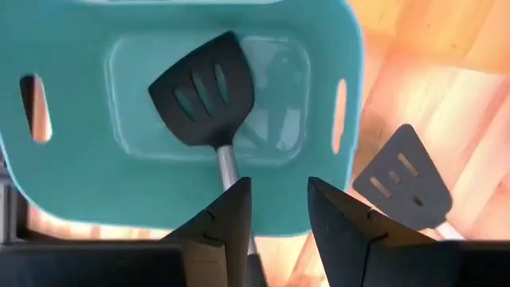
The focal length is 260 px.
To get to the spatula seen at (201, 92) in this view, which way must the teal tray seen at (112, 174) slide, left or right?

right

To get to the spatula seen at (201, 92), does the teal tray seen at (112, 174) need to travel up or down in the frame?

up

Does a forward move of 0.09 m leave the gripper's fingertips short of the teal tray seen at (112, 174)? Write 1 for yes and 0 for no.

1

